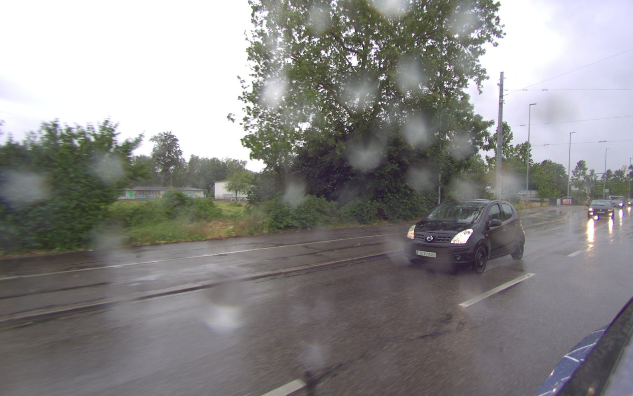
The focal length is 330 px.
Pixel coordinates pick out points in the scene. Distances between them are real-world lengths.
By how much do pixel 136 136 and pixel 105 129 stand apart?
2.65 ft

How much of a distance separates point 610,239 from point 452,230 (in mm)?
9087

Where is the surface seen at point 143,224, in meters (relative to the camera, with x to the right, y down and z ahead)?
(-5.20, 0.91, 10.07)

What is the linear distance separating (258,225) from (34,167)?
245 inches

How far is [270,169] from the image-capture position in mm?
19957

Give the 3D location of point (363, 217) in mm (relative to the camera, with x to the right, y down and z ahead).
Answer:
(2295, 1027, 14799)

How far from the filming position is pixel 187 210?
41.1 feet

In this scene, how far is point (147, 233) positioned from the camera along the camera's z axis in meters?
9.22

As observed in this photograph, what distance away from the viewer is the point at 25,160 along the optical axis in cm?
752

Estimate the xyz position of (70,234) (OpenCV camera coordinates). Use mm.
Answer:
(-5698, 913, 7718)

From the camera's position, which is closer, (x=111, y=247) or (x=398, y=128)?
(x=111, y=247)

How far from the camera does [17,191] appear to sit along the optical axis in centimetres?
701

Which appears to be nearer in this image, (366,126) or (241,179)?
(366,126)

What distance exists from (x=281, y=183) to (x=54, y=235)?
40.7 ft

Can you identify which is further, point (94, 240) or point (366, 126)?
point (366, 126)

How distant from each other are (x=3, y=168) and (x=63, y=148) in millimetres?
1167

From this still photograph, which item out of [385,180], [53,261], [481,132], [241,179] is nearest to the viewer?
[53,261]

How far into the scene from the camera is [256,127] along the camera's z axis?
1191 centimetres

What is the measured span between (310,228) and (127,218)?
6125 millimetres

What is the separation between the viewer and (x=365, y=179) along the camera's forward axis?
52.4 ft

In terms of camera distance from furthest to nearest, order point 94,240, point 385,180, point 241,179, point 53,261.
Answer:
point 241,179
point 385,180
point 94,240
point 53,261

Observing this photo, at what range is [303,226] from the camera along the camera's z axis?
489 inches

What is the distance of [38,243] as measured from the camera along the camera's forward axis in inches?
288
